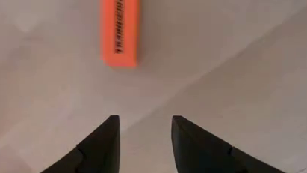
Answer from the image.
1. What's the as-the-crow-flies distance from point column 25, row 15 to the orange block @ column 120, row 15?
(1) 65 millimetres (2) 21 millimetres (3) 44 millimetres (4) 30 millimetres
(1) 65 millimetres
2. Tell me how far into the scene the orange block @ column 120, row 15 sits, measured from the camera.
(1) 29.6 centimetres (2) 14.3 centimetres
(2) 14.3 centimetres
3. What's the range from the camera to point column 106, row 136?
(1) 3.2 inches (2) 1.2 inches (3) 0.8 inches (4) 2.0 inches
(1) 3.2 inches
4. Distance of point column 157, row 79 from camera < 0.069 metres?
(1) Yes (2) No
(2) No
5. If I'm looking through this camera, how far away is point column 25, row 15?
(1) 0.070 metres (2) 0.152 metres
(2) 0.152 metres
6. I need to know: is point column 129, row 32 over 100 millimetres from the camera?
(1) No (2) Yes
(2) Yes
